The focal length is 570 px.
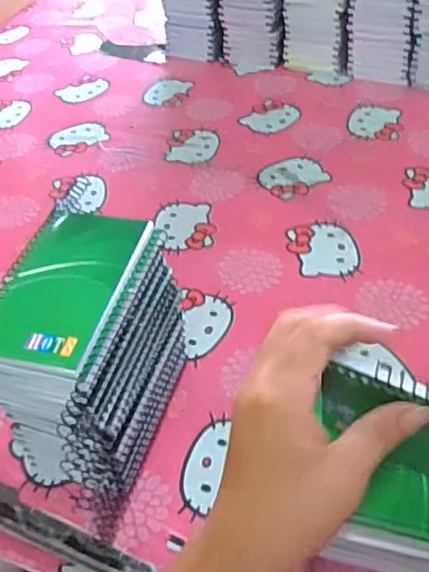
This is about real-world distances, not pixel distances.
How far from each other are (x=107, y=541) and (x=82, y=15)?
0.99 metres

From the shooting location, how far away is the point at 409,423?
0.923 feet

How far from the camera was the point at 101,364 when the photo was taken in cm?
36.4

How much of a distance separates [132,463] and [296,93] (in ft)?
1.94

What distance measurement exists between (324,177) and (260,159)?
9.1 centimetres

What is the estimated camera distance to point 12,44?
40.87 inches

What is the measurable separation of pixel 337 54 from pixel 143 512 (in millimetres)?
682

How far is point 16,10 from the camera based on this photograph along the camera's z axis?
1103 mm

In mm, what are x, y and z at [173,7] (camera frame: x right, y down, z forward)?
(-66, -443, 874)

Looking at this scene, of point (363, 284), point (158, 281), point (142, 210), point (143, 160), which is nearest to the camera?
point (158, 281)

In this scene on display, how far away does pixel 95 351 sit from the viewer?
362mm

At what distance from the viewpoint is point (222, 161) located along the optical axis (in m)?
0.74

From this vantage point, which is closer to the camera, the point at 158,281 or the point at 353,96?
the point at 158,281

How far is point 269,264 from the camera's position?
0.61m

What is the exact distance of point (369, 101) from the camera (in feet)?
2.60

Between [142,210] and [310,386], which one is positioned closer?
[310,386]

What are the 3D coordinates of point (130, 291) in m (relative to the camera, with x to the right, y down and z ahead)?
(-0.057, 0.003, 0.394)

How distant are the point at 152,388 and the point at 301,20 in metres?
0.62

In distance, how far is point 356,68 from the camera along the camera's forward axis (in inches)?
32.93

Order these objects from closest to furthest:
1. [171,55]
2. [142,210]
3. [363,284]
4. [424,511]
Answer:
1. [424,511]
2. [363,284]
3. [142,210]
4. [171,55]

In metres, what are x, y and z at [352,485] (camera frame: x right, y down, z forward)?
(0.062, 0.088, 0.264)

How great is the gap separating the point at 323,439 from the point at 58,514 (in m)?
0.28

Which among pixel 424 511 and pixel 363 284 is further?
pixel 363 284
